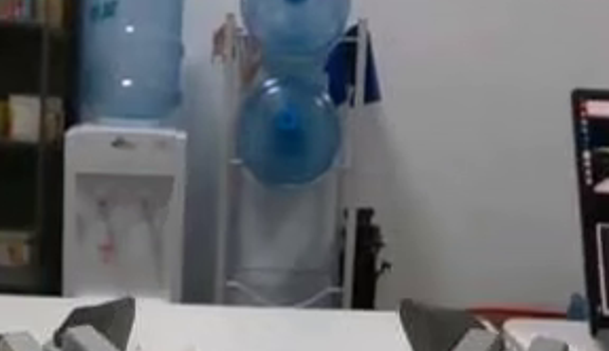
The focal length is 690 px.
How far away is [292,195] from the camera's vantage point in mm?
2119

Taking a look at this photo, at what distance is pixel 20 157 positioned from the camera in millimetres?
1991

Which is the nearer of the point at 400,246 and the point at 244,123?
the point at 244,123

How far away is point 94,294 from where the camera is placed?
172.2 centimetres

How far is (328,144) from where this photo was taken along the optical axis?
5.532 ft

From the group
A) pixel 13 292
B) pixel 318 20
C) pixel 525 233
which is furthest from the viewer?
pixel 525 233

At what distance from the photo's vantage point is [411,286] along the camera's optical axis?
7.243ft

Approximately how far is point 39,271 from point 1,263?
12.9 centimetres

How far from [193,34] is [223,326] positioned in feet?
4.848

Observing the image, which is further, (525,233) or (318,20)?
(525,233)

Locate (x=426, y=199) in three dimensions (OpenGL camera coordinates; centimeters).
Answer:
(36.5, -7.2, -217.1)

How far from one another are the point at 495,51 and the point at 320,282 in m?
0.869

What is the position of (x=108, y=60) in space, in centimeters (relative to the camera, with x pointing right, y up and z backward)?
(-50.0, 29.4, -171.6)

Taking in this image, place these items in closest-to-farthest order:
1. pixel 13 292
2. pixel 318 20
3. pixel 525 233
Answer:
pixel 318 20, pixel 13 292, pixel 525 233

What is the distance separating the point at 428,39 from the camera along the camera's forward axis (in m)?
2.094

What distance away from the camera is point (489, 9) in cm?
210.0

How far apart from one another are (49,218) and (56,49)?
1.621 feet

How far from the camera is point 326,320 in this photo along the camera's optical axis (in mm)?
721

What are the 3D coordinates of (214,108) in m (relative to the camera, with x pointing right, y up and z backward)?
(-0.271, 0.199, -2.040)

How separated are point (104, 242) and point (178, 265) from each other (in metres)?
0.196

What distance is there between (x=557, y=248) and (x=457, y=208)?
1.112 ft

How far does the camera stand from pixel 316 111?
5.493ft

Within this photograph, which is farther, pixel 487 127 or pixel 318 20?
pixel 487 127
